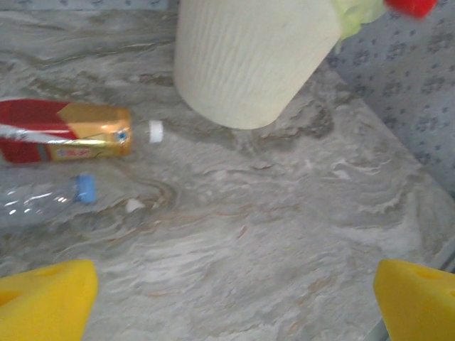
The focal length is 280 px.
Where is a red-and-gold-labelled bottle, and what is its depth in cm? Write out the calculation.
Position in the image: (64, 131)
Opposite edges: (66, 102), (66, 160)
Apparent size = 160 - 102 = 58 px
Actual size ≈ 6.9 cm
Distance = focal length × actual size / apparent size = 280 × 6.9 / 58 = 33.3 cm
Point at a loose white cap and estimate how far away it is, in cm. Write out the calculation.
Position in the image: (156, 131)
Opposite edges: (156, 120), (156, 142)
Apparent size = 142 - 120 = 22 px
Actual size ≈ 3.0 cm
Distance = focal length × actual size / apparent size = 280 × 3.0 / 22 = 38.2 cm
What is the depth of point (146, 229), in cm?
34.5
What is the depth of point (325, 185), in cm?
48.2
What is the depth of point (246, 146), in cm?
46.9
